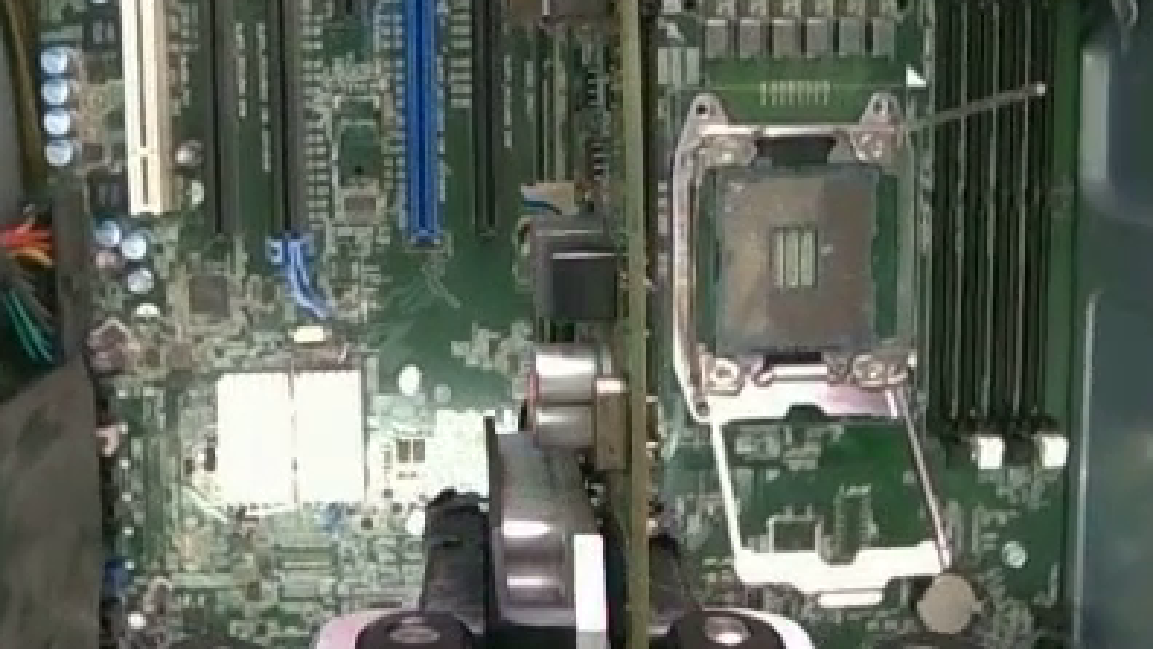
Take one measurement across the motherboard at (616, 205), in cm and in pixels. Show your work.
True span: about 30.3 cm
Edges: (92, 230), (1069, 184)
Apparent span = sqrt((1069 - 92)^2 + (230 - 184)^2) = 978 px
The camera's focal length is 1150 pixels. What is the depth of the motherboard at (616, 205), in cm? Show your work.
Depth = focal length * true span / apparent span = 1150 * 30.3 / 978 = 35.6 cm
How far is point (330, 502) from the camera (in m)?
0.360
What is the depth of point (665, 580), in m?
0.123
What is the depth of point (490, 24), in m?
0.345
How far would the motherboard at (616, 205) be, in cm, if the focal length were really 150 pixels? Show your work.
Depth = focal length * true span / apparent span = 150 * 30.3 / 978 = 4.6 cm
